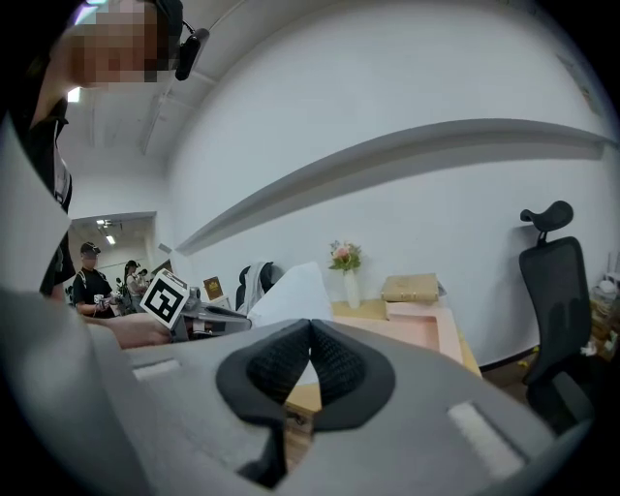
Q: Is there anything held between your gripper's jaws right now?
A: No, your question finds my black gripper tips with nothing held between them.
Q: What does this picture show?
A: It is a fisheye view past a gripper's black fingertips into a white-walled room with a table, some furniture and several people.
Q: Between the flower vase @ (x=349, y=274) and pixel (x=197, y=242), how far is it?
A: 1908 millimetres
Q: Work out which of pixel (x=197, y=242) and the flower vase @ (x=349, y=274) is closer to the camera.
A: the flower vase @ (x=349, y=274)
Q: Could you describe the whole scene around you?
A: I'm in a bright room with plain white walls and a long ledge running along one of them. A light wooden table holds several items, with a black mesh office chair off to the right. On the left a person stands close to me, and more people in dark clothes are visible further back.
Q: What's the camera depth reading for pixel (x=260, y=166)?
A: 787 millimetres
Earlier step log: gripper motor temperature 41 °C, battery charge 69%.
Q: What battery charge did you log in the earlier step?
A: 69%
